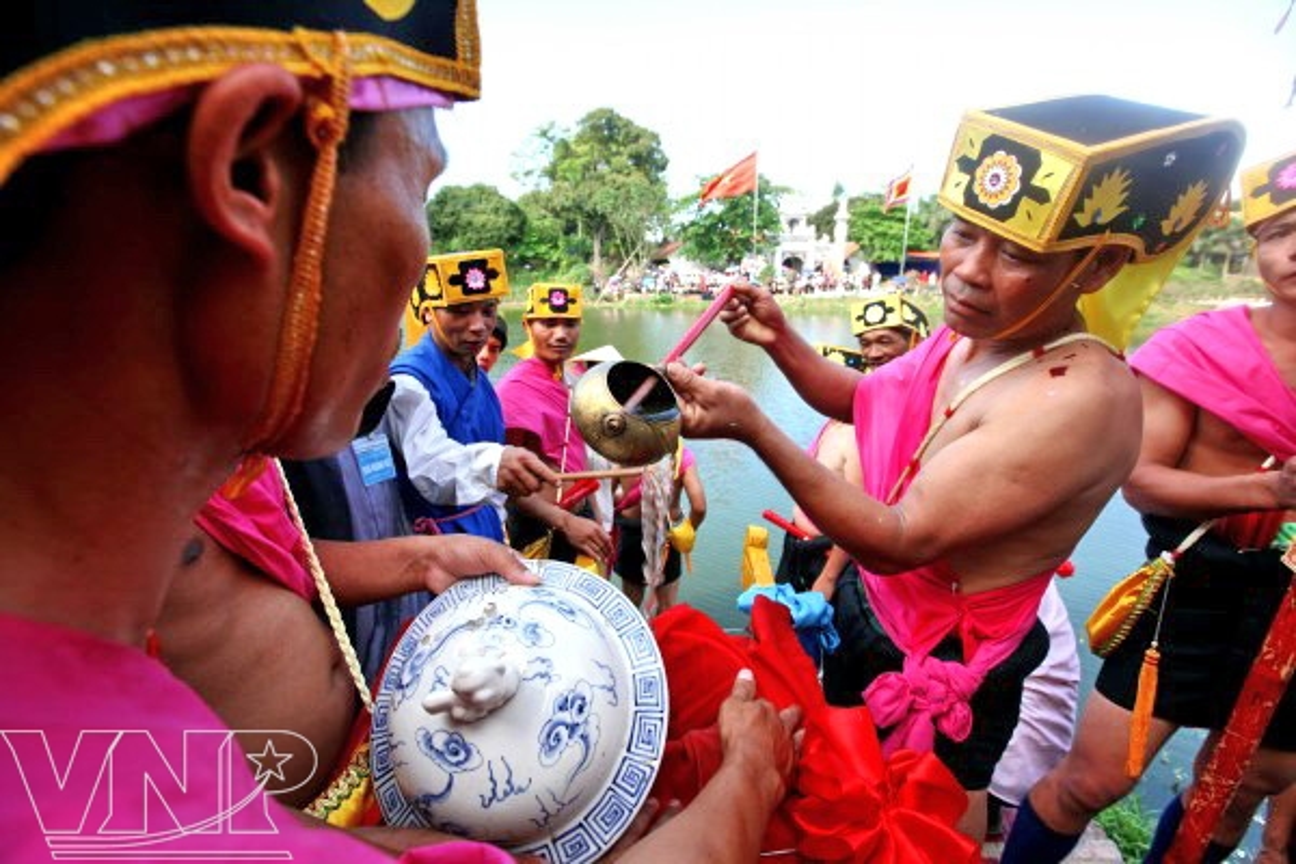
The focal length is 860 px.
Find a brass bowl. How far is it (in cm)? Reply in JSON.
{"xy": [621, 422], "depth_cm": 98.3}
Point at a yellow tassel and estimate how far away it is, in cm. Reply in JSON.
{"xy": [1143, 713], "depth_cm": 130.0}
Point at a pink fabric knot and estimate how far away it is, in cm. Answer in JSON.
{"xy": [923, 703], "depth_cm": 107.2}
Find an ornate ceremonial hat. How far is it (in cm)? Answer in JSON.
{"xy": [1096, 186], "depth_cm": 100.1}
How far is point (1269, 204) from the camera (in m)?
1.329
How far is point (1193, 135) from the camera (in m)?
1.015
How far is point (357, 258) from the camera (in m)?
0.512
